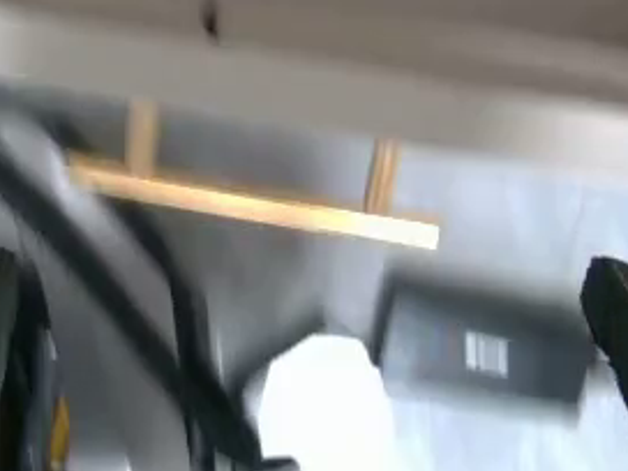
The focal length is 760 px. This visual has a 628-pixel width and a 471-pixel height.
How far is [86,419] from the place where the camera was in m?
0.546

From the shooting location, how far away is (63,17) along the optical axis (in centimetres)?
21.2

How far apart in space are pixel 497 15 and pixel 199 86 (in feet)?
0.673

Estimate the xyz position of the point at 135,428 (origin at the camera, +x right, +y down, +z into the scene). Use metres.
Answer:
(-0.136, 0.146, 0.552)

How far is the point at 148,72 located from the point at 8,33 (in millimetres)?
40

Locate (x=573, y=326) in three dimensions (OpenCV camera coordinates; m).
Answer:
(0.261, 0.094, 0.782)

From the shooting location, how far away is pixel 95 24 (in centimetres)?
21.4

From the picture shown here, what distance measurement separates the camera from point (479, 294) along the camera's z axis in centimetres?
76.9

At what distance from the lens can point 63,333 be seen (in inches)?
20.51

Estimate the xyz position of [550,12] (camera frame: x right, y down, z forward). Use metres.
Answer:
(0.110, -0.104, 0.375)

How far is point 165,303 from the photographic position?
0.529m

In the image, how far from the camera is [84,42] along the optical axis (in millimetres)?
211

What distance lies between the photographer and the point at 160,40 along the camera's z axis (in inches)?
8.40

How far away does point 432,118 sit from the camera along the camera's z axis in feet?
0.720
